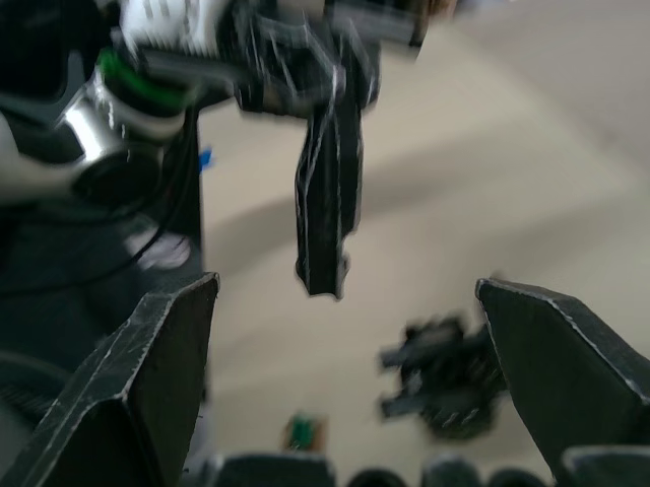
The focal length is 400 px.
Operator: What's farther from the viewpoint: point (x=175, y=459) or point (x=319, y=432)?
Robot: Point (x=319, y=432).
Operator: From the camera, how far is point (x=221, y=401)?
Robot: 305mm.
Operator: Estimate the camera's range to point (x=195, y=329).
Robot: 85mm.
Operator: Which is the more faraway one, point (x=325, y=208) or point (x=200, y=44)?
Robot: Point (x=200, y=44).
